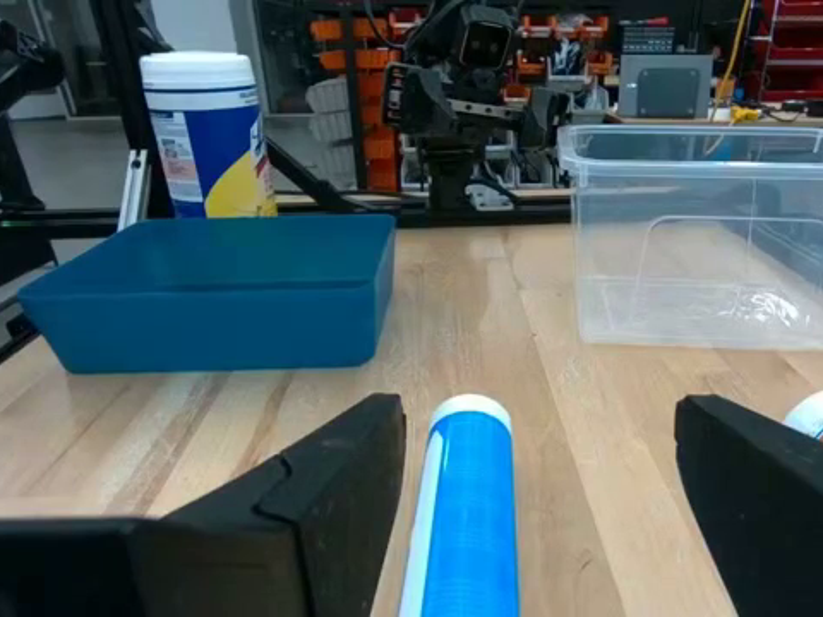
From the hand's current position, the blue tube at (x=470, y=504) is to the left.
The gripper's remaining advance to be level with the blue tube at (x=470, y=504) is 97 millimeters.
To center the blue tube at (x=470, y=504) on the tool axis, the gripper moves 18 millimeters to the left and 104 millimeters down.
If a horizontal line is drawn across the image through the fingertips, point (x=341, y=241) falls above it.
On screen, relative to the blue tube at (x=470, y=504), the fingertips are higher.
